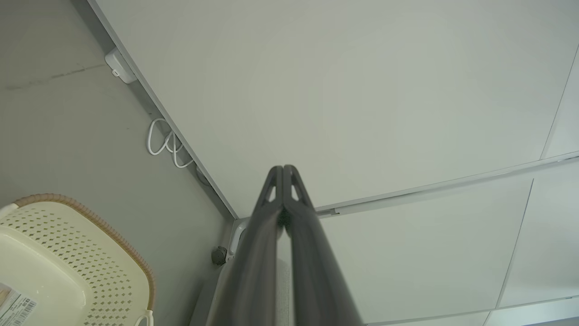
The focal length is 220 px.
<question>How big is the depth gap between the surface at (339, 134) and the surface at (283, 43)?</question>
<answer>about 5.9 inches</answer>
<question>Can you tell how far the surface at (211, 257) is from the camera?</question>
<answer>about 33.7 inches</answer>
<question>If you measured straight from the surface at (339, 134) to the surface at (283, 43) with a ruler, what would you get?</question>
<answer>about 12.9 inches</answer>
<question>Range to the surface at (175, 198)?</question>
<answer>about 29.7 inches</answer>
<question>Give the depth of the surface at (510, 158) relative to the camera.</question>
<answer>about 29.8 inches</answer>
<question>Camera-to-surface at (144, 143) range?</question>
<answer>about 27.1 inches</answer>
